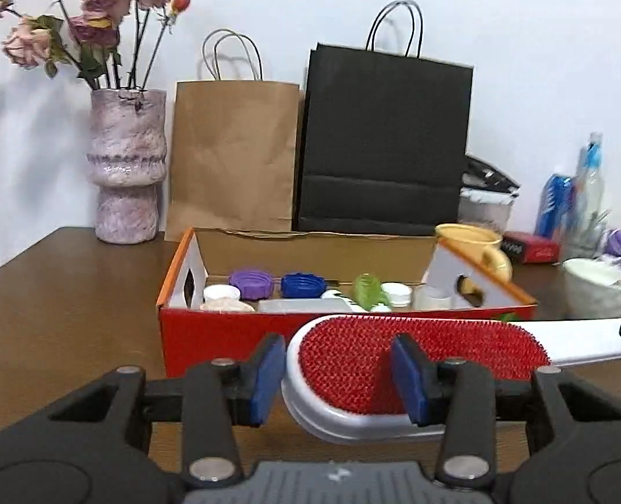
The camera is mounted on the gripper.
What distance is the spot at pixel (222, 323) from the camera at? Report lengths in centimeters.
32 centimeters
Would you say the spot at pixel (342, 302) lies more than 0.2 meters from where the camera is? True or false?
true
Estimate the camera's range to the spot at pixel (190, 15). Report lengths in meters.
0.65 meters
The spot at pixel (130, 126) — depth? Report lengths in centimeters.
59 centimeters
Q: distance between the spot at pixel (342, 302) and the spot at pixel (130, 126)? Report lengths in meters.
0.41 meters
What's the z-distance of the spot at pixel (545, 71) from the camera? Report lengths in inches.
28 inches
